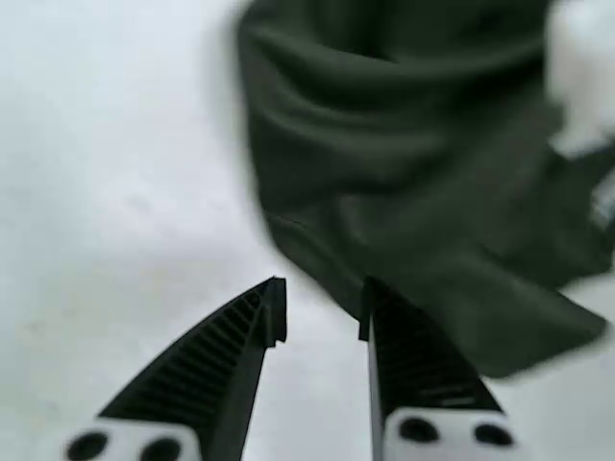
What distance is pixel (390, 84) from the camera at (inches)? 7 in
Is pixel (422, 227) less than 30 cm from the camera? Yes
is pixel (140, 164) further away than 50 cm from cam No
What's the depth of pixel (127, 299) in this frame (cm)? 21 cm
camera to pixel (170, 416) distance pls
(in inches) 3 in
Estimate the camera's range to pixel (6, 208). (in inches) 8 in
